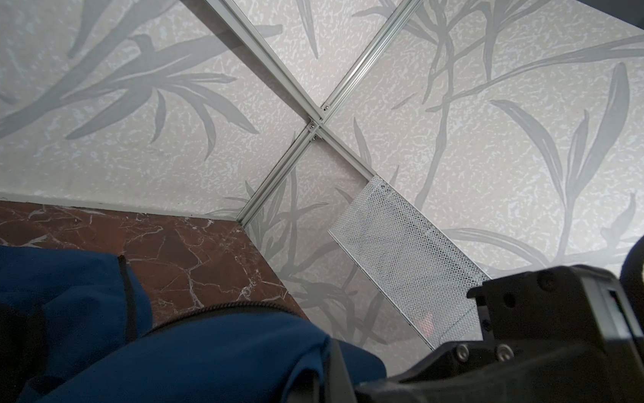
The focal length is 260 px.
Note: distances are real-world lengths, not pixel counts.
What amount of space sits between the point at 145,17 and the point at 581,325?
52.3 cm

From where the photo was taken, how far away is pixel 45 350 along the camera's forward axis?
23.0cm

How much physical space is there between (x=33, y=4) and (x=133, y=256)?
319mm

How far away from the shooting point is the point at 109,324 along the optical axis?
27.1 centimetres

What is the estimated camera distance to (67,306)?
0.256 m

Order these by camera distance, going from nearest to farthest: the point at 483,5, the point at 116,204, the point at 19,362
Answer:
the point at 19,362 < the point at 116,204 < the point at 483,5

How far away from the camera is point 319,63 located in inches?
25.65

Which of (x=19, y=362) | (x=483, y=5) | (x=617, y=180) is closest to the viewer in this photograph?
(x=19, y=362)

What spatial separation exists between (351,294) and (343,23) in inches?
25.27

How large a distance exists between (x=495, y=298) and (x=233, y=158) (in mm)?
635

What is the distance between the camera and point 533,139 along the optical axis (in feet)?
1.943

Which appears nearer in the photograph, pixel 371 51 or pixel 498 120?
pixel 498 120

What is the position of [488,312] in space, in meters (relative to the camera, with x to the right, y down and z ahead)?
(0.092, 0.057, 0.139)

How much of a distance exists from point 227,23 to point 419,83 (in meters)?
0.509

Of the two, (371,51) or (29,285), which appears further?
(371,51)

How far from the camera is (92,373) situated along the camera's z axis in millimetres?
90

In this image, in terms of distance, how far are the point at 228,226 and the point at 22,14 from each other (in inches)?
19.67

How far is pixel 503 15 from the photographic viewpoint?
0.643 meters

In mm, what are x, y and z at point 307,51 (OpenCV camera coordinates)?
(-35, -324, 603)

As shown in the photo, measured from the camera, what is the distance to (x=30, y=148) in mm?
365

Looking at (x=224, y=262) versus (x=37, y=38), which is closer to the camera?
(x=37, y=38)

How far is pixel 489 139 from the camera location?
625 mm

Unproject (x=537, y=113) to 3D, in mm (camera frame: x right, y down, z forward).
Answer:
(497, -189, 594)
